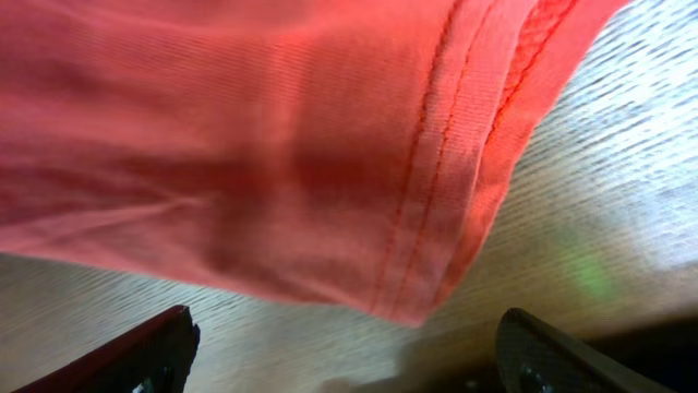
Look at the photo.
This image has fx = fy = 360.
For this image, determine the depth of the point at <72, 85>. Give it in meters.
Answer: Roughly 0.081 meters from the viewpoint.
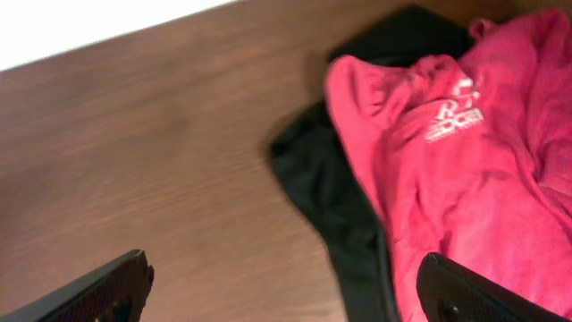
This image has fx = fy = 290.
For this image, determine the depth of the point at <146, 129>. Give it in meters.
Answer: Roughly 0.368 meters from the viewpoint.
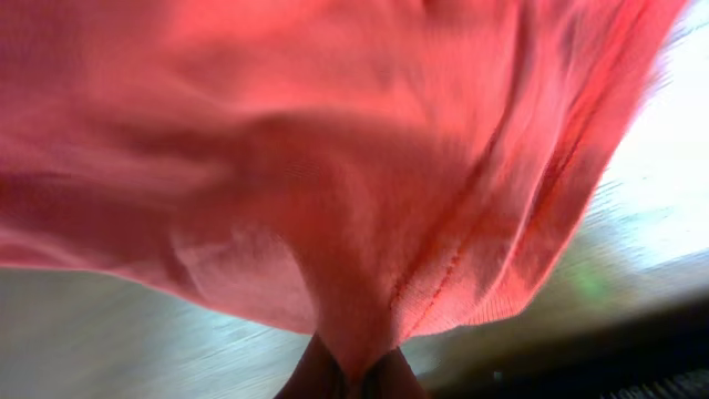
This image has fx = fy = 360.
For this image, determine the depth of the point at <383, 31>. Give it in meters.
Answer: Roughly 0.103 meters from the viewpoint.
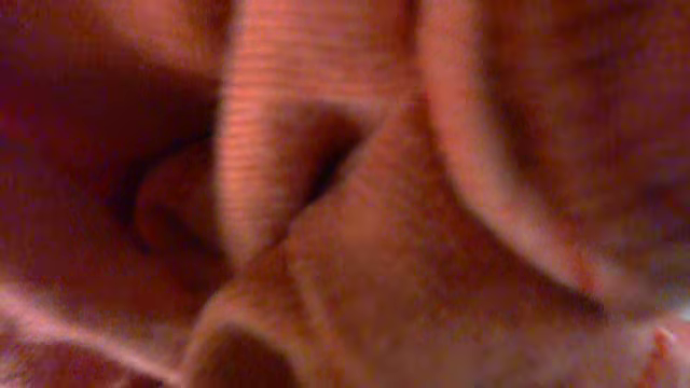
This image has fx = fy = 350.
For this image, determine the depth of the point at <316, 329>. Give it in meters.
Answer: Roughly 0.060 meters from the viewpoint.
